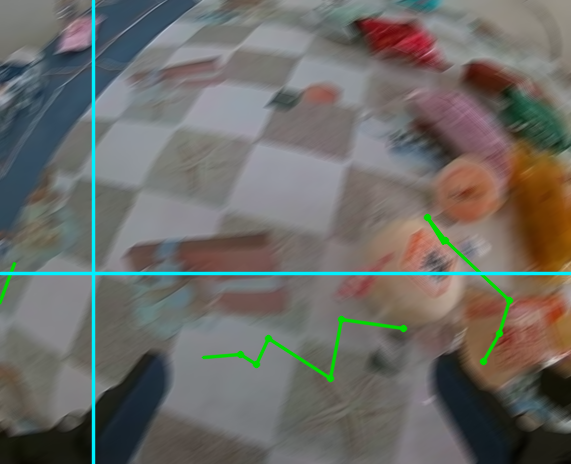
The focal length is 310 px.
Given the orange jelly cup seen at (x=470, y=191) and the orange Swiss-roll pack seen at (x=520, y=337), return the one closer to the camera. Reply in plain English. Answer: That would be the orange Swiss-roll pack.
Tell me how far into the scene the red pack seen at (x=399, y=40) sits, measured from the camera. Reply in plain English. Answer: I'd say 23.7 centimetres.
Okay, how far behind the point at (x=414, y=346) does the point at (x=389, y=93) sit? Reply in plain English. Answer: It's 9.5 centimetres deeper.
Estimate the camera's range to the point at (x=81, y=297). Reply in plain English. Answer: Its depth is about 16.5 centimetres.
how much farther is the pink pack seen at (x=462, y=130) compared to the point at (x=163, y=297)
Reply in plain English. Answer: The gap is 2.9 centimetres.
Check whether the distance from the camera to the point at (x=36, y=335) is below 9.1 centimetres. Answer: No
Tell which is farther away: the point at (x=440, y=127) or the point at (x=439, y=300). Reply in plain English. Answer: The point at (x=440, y=127) is deeper.
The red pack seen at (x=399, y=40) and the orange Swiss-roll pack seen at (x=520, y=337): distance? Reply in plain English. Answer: It's about 26.1 centimetres.
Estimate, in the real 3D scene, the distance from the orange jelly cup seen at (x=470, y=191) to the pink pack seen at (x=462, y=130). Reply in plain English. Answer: That's roughly 5.4 centimetres.
